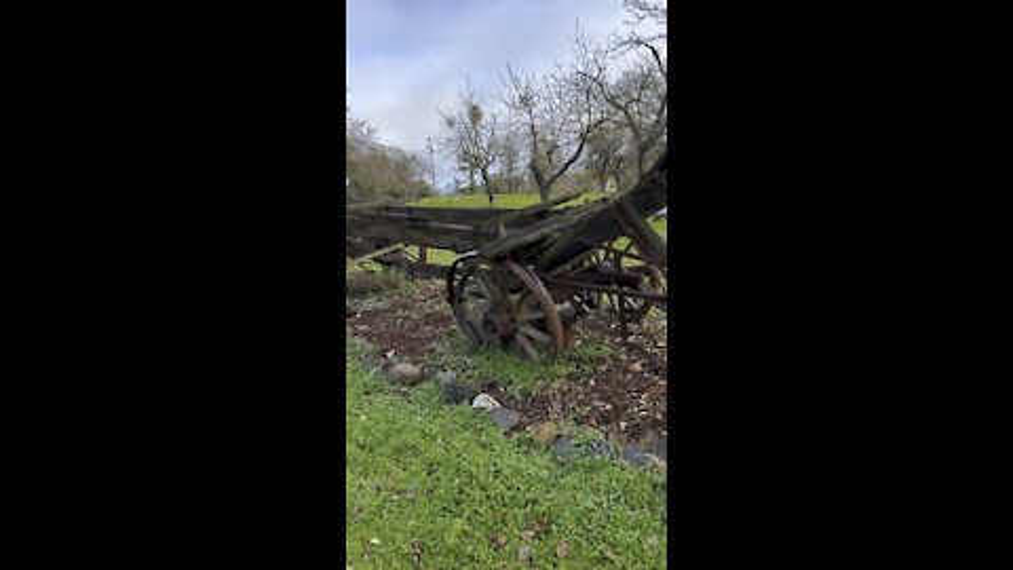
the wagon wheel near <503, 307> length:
1.0 m
